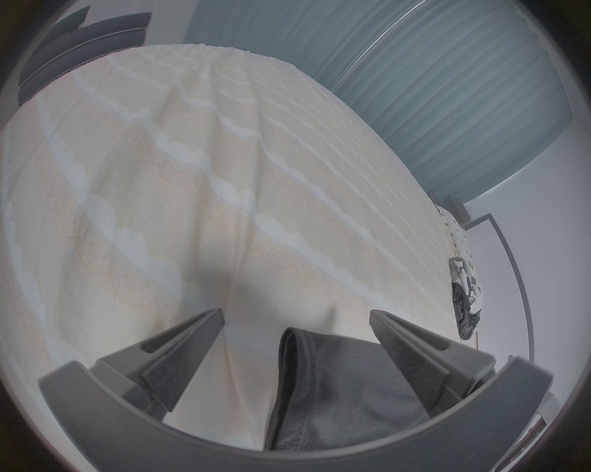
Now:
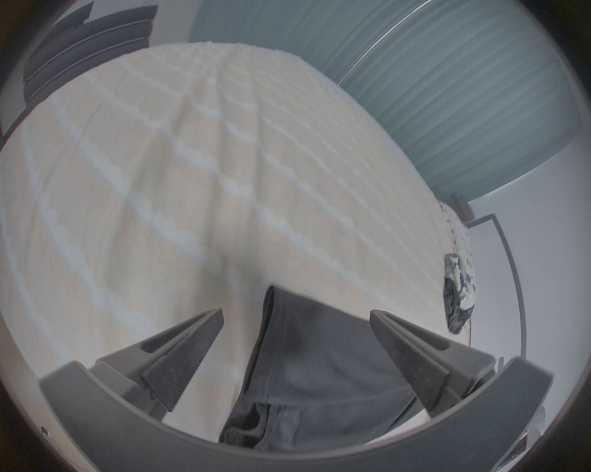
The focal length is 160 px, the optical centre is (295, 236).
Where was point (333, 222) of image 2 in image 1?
[351, 233]
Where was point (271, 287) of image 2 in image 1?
[290, 331]
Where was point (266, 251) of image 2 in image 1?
[278, 278]
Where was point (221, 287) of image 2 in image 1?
[218, 337]
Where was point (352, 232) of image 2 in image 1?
[371, 244]
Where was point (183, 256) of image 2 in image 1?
[159, 293]
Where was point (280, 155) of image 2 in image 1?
[285, 155]
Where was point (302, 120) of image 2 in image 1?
[304, 120]
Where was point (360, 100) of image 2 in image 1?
[354, 106]
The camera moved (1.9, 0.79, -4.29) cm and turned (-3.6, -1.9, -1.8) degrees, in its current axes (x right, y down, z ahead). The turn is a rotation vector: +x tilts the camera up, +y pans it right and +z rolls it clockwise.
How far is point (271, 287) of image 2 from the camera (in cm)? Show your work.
Same point in image 1: (290, 331)
Lens distortion: too large to triangulate
Depth ≈ 14.5 cm
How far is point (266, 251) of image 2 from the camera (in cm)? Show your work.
Same point in image 1: (278, 278)
Lens distortion: small
Without the rotation = (278, 278) rotated by (3.6, 1.9, 1.8) degrees = (282, 267)
Parallax in x = 282 - 266 = 16 px
Pixels from centre = 282 - 295 = -13 px
Depth = (focal length × move right - pixels from centre × move ahead) / parallax = (160 × 1.9 - (-13) × (-4.29)) / 16 = (304 - 55.77) / 16 = 248.23 / 16 = 15.5 cm
